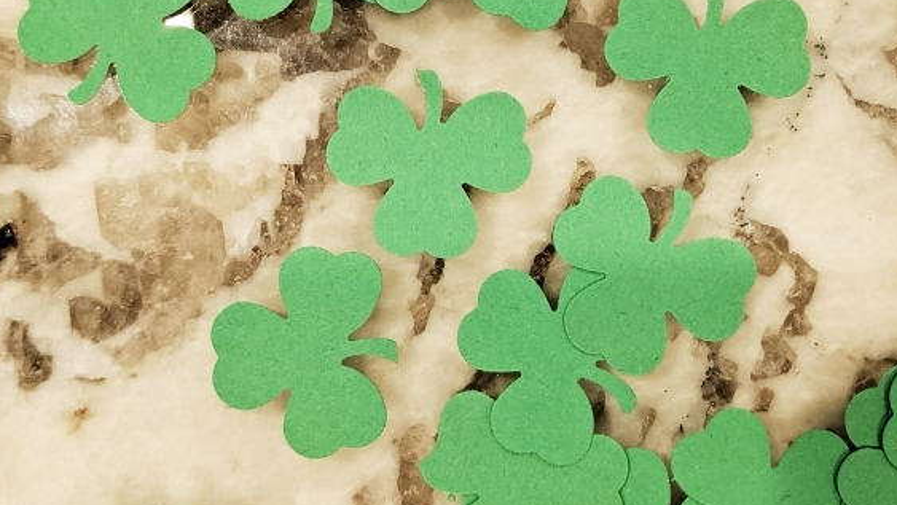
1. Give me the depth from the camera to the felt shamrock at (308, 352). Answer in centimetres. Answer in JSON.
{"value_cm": 31.7}
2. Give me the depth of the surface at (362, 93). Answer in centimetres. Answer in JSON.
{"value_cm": 31.7}
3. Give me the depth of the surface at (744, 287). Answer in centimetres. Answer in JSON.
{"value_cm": 31.3}
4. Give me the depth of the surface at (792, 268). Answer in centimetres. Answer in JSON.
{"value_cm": 32.4}
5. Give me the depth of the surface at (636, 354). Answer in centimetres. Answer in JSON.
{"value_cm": 31.2}
